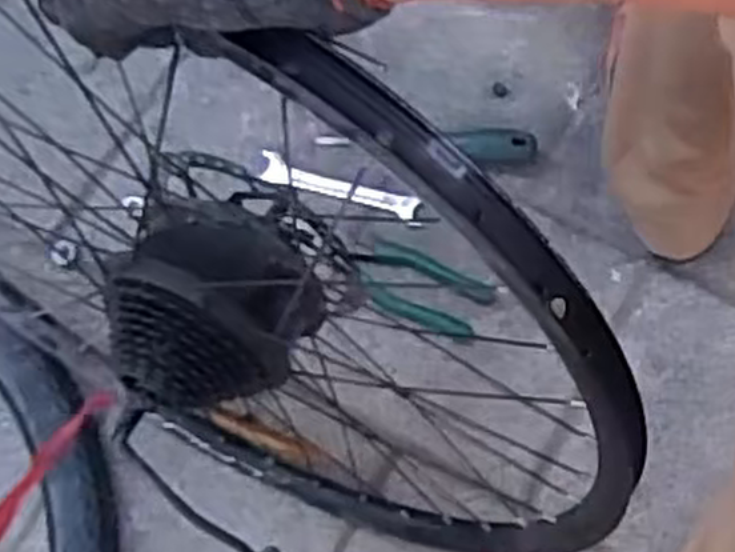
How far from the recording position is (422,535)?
807 mm

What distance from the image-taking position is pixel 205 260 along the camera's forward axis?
0.607 meters

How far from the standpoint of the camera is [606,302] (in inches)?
35.13

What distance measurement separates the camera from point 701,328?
86.7 cm

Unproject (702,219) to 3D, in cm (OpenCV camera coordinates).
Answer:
(27.3, -4.7, 81.4)

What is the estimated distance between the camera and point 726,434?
0.848m

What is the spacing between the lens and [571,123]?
3.140 feet

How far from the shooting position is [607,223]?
919mm

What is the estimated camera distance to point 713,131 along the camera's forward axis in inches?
28.48

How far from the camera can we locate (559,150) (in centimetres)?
95.6

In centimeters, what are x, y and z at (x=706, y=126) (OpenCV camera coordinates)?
(24.4, -10.8, 71.9)
